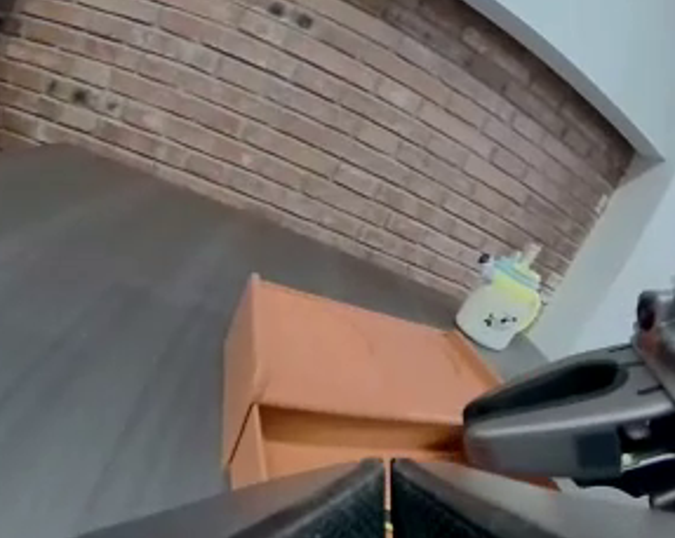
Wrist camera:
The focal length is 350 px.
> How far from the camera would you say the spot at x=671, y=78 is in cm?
70.4cm
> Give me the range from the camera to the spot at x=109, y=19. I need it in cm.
68.4cm
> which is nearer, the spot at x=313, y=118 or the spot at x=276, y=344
The spot at x=276, y=344
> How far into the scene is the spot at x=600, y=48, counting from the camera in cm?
67.4cm
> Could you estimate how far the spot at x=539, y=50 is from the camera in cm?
71.8cm
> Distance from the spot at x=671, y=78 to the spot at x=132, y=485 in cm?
137.8cm
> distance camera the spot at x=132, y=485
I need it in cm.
17.2cm
